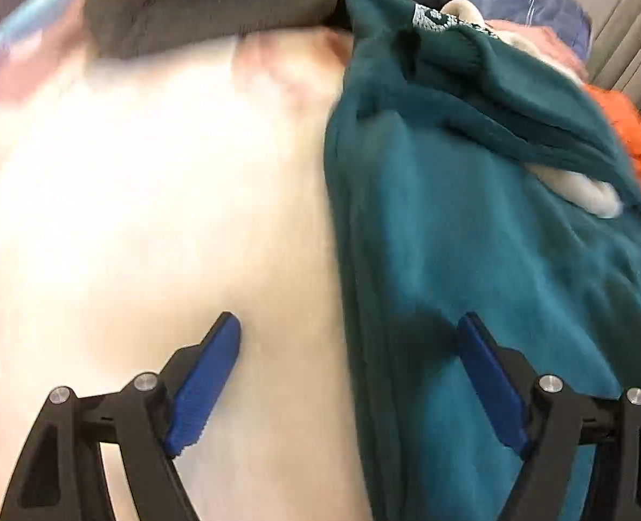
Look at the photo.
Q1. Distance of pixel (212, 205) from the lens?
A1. around 14.9 cm

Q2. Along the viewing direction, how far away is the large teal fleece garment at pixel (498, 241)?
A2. around 13.6 cm

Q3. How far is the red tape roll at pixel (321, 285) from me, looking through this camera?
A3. This photo doesn't show any red tape roll.

